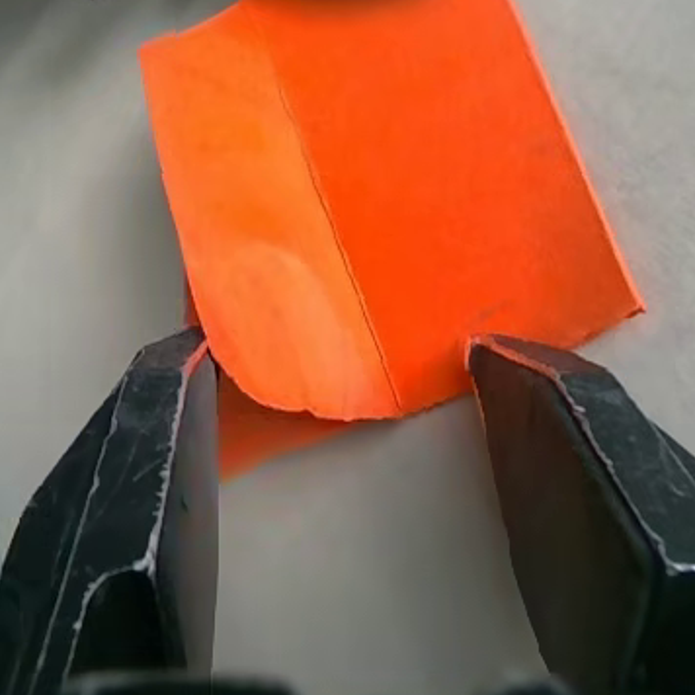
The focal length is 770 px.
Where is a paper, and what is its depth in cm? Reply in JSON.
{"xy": [381, 198], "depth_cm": 12.4}
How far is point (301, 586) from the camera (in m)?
0.112
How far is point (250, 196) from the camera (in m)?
0.127
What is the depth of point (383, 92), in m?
0.129
